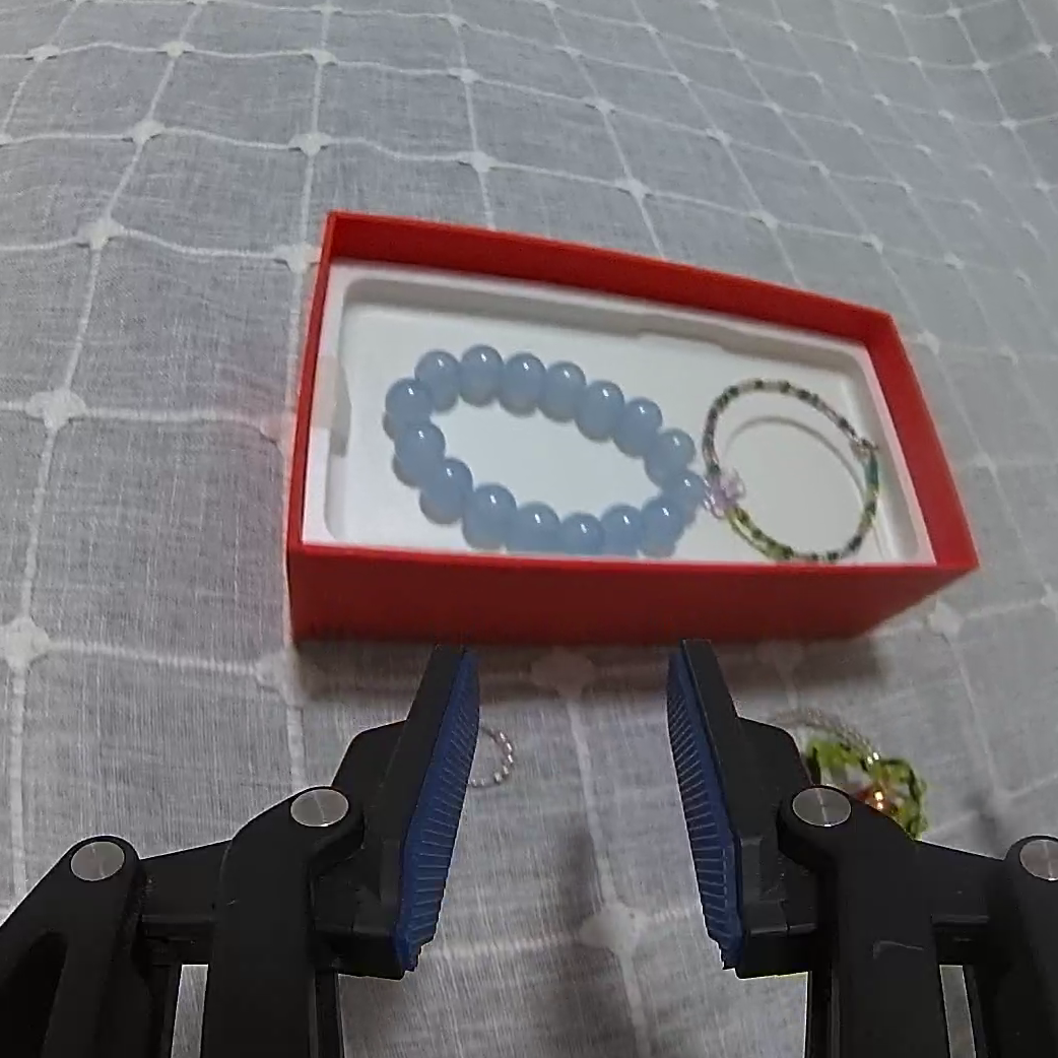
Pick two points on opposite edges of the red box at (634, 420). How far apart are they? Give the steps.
Physical size ~ 10.6 cm
Edges: (629, 641), (639, 257)
Size in pixels = sqrt((639 - 629)**2 + (641 - 257)**2) = 384 px
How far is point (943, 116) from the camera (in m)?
0.544
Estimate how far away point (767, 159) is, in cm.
39.1
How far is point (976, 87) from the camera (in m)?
0.561
